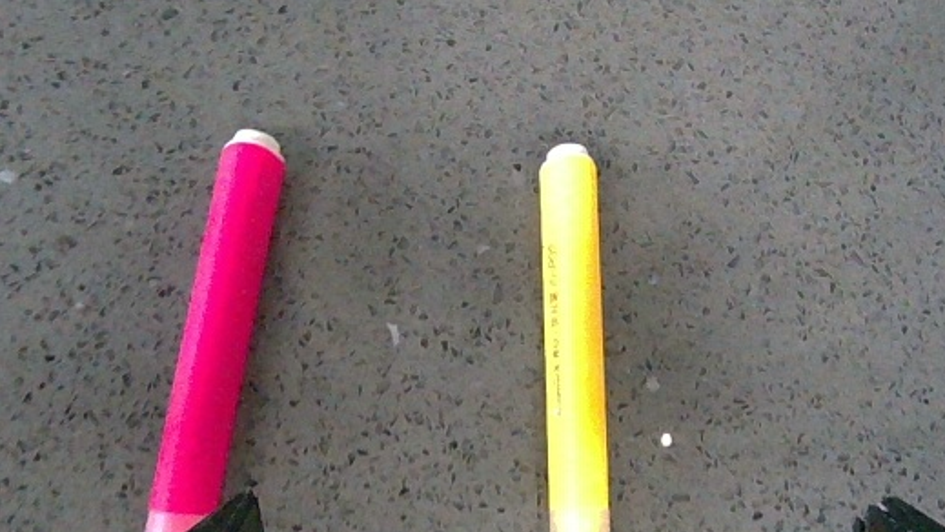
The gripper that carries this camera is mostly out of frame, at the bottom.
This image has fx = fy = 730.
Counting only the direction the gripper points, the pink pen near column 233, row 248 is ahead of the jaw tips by 91 mm.
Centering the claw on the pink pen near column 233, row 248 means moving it 72 mm to the left and 4 mm up.
